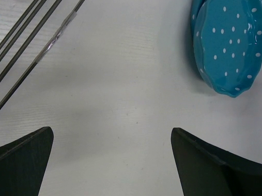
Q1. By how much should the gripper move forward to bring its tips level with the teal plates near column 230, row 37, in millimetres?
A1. 239 mm

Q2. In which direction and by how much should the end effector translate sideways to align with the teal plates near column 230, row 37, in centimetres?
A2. 20.0 cm to the right

